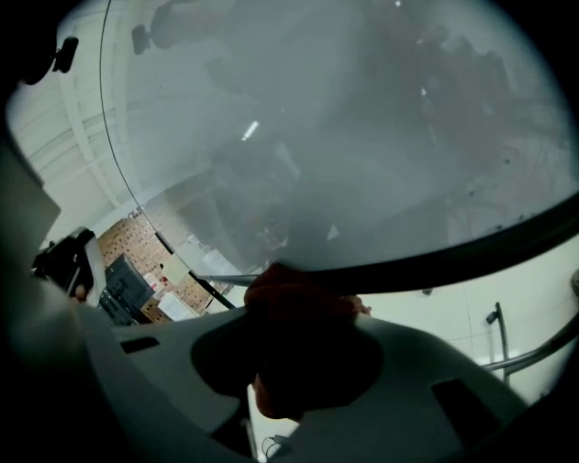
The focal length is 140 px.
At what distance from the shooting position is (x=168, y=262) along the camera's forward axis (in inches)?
18.95

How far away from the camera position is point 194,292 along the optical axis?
6.925 feet

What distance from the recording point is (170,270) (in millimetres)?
472

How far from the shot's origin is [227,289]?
2.525 metres

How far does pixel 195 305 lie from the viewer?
2061mm

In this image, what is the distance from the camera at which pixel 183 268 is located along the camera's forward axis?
50.6cm
